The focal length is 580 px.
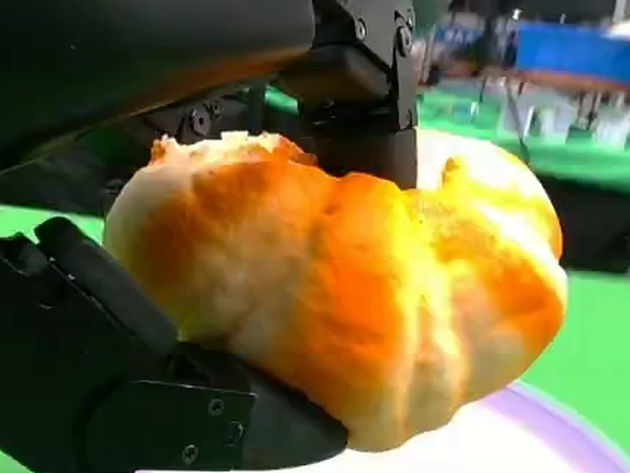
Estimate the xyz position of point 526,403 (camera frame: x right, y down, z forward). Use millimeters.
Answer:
(99, 78, 273)

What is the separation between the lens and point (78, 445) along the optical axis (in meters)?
0.089

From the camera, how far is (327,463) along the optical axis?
0.824 ft

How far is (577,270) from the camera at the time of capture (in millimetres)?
896

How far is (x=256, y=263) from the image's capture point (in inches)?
4.54

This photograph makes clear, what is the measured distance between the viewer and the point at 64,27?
6.0cm

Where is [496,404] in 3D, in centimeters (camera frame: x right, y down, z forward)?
(8.8, 8.1, 28.1)

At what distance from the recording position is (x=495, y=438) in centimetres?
27.0

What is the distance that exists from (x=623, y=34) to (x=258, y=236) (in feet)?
3.276

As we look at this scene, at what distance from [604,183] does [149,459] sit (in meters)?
0.892

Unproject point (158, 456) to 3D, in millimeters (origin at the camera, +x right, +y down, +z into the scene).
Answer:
(-25, 36, 96)

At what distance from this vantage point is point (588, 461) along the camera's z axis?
0.246 m

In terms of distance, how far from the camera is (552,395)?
0.326m

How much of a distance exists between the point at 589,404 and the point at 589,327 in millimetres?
113

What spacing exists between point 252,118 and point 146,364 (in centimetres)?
79.6

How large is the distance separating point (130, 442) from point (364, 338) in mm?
46

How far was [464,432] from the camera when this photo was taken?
27.5 cm
